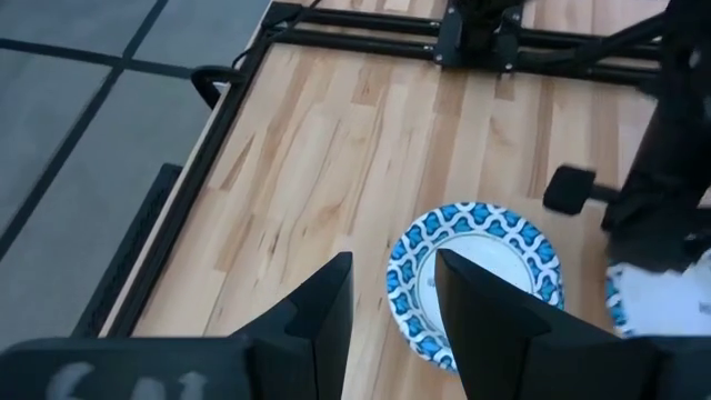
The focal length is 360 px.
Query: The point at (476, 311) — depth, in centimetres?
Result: 7.6
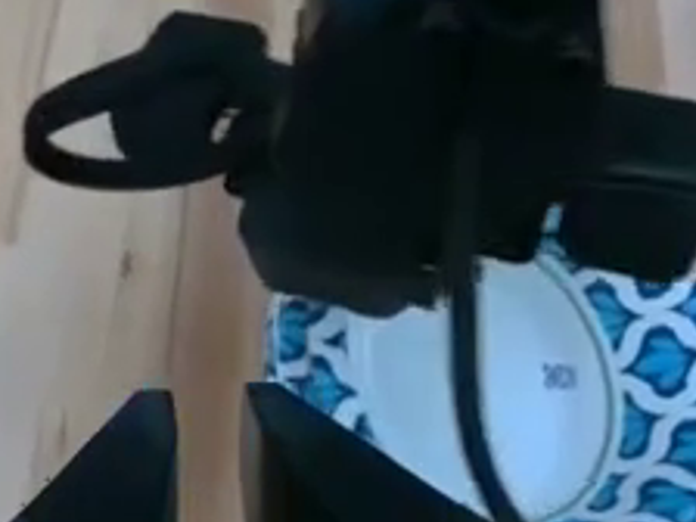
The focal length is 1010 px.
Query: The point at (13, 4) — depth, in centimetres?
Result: 49.6
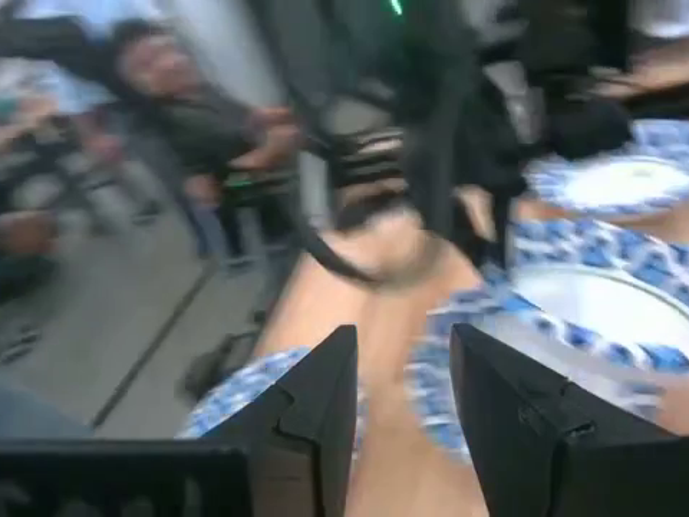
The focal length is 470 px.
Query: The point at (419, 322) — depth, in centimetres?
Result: 49.7
